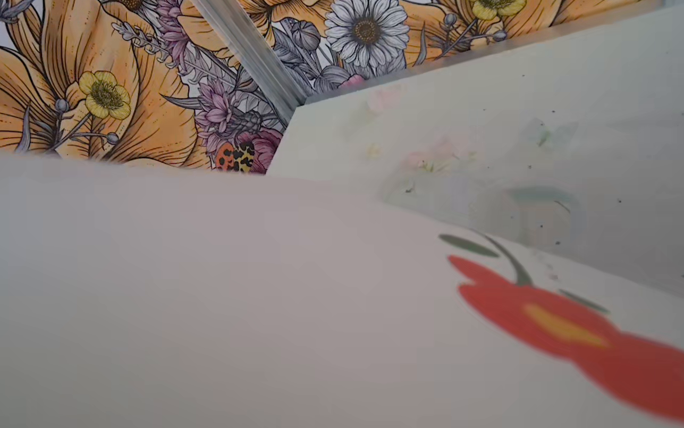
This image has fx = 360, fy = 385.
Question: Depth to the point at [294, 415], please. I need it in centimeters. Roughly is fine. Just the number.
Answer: 8

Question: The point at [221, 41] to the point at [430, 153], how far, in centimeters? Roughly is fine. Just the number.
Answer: 39

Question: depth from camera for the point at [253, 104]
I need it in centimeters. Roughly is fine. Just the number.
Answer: 64

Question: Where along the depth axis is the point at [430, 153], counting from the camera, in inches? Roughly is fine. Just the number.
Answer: 17

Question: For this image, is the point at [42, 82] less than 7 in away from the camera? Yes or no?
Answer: no

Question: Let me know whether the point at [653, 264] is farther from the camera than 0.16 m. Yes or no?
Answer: yes

